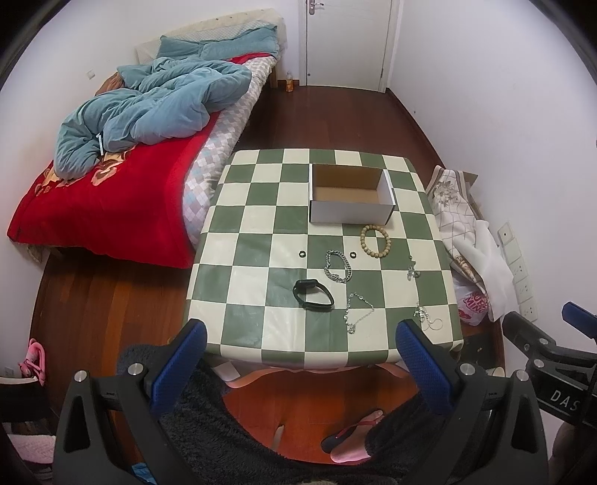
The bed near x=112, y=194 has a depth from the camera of 20.6 inches.
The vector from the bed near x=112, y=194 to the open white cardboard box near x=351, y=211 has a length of 27.9 inches.
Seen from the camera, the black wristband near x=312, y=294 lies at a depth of 16.8 inches.
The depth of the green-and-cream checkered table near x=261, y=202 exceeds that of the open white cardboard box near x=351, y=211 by 2.8 inches.
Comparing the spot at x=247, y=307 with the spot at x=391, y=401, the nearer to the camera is the spot at x=247, y=307.
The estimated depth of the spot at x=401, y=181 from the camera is 22.9 inches.
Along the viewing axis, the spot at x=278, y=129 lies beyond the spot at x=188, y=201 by 37.0 inches.
